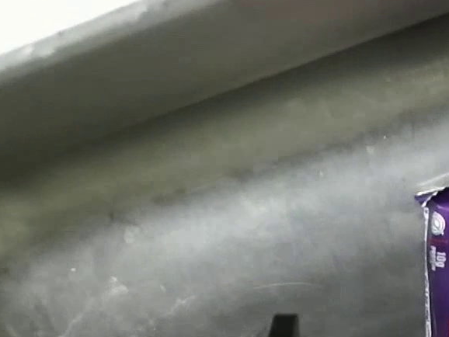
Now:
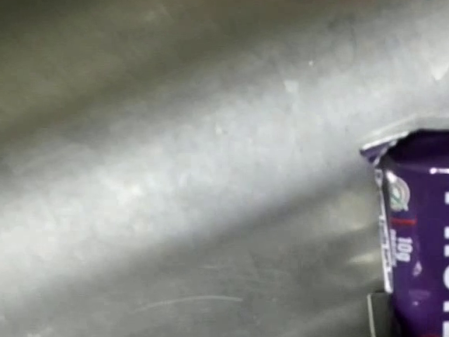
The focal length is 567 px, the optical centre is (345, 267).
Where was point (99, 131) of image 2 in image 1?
[244, 170]
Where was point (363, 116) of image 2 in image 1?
[415, 172]
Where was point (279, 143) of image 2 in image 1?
[359, 185]
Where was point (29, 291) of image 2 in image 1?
[183, 270]
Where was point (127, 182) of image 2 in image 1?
[257, 203]
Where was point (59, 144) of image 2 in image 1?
[218, 177]
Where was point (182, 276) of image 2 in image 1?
[286, 268]
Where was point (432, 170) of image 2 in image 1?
out of view
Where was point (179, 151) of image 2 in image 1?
[294, 186]
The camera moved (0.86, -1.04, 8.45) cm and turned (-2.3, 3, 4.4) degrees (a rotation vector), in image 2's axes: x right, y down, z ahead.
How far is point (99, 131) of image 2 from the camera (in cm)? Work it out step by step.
Same point in image 1: (244, 170)
Lens distortion: small
With the camera's turn undone = (244, 170) rotated by (2.3, -3, -4.4) degrees = (204, 155)
Parallax in x = 204 − 99 = 105 px
Pixels from centre = 204 − 345 = -141 px
Depth = (focal length × move right − pixels from centre × move ahead) ÷ parallax = (567 × 0.86 − (-141) × 8.45) ÷ 105 = (487.62 − (-1191.45)) ÷ 105 = 1679.07 ÷ 105 = 16.0 cm
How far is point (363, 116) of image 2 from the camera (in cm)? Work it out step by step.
Same point in image 1: (415, 172)
Lens distortion: small
With the camera's turn undone = (415, 172) rotated by (2.3, -3, -4.4) degrees = (377, 145)
Parallax in y = 145 − 116 = 29 px
Pixels from centre = 145 − 267 = -122 px
Depth = (focal length × move down − pixels from centre × move ahead) ÷ parallax = (567 × (-1.04) − (-122) × 8.45) ÷ 29 = (-589.68 − (-1030.9)) ÷ 29 = 441.22 ÷ 29 = 15.2 cm
